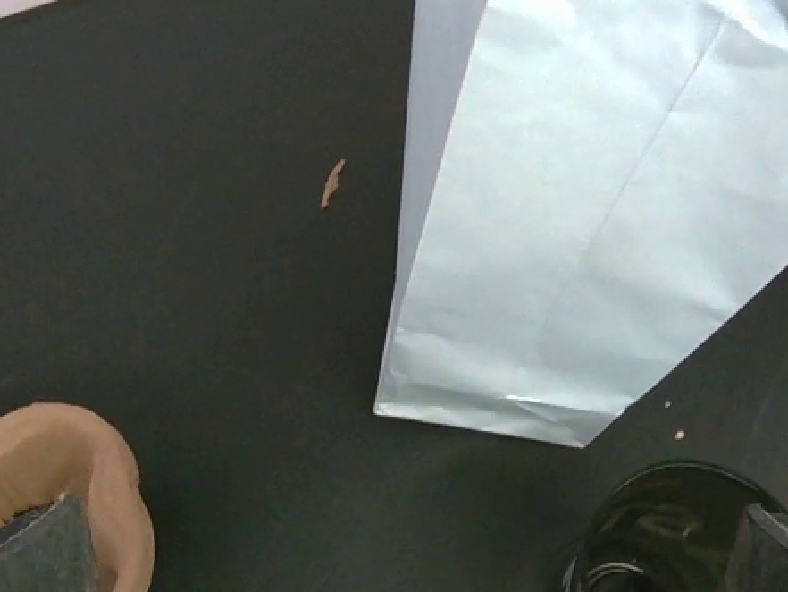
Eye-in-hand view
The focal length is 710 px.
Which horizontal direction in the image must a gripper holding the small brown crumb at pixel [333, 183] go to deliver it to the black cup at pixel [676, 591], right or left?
Right
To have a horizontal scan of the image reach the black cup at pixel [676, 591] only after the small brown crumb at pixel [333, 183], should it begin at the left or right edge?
Left
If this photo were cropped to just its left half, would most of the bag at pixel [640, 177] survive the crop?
No
